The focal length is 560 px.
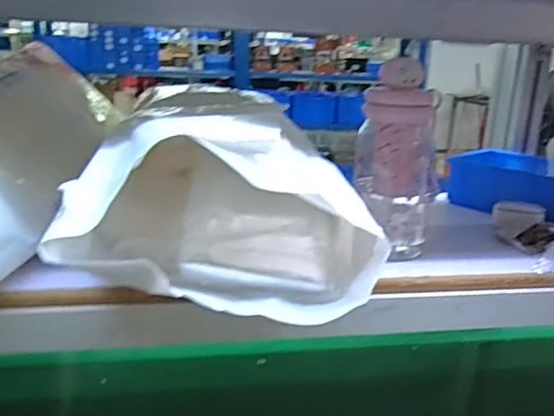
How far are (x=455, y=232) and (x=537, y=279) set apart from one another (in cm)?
15.2

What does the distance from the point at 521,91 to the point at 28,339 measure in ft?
2.670

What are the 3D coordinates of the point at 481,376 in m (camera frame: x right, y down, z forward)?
(0.361, 0.297, 0.982)

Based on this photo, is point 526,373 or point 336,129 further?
point 526,373

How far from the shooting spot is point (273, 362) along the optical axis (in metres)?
1.038

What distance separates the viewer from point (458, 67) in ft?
3.855

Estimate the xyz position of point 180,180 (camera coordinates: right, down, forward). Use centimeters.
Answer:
(-9.7, -2.8, 55.6)

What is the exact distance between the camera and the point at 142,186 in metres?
0.544

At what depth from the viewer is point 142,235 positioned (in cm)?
49.8

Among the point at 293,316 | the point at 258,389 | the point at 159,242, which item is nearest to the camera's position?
the point at 293,316

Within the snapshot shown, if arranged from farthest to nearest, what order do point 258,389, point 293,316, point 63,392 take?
1. point 258,389
2. point 63,392
3. point 293,316

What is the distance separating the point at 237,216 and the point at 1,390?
0.649 metres

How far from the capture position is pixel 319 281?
0.439 m

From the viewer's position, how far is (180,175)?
1.839ft

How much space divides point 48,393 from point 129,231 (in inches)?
21.50

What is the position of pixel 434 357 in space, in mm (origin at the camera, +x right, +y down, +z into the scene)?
(286, 271, 1013)

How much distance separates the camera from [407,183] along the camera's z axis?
21.36 inches

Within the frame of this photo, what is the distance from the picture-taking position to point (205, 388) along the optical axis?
101.0 centimetres

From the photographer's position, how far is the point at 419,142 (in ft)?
1.748

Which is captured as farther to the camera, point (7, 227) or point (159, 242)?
point (159, 242)

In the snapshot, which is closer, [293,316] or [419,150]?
[293,316]

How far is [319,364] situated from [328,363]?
0.018m

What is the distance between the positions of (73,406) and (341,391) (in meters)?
0.471
